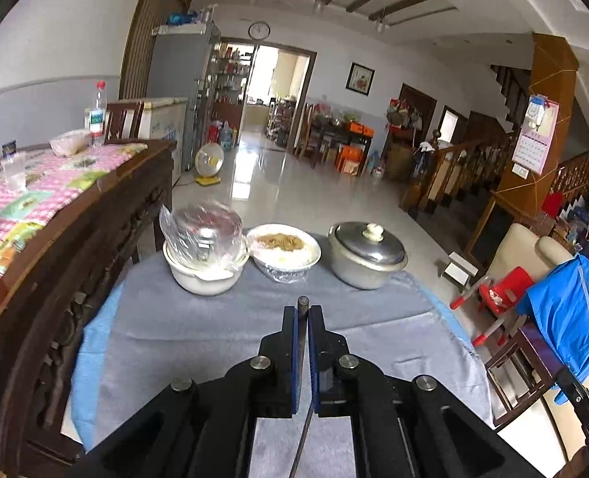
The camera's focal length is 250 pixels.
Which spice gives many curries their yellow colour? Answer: Turmeric
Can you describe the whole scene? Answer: A black two-jawed gripper is in front of a grey cloth holding a lidded pot, a bowl of food and a white container covered in clear plastic. A dark wooden table with a colourful cloth is on the left, and a red chair and a bright blue cloth are on the right. Behind them, a shiny floor leads to an open doorway, with a wooden staircase to the right.
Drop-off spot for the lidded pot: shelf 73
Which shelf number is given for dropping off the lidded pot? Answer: Shelf 73
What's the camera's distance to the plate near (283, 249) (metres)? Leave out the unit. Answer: 0.67
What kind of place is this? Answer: A room inside a house
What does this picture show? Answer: A black gripper reaches over a grey cloth with pots and a bowl of food on it, inside a large room of a house.
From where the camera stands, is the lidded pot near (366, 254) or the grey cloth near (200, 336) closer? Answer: grey cloth
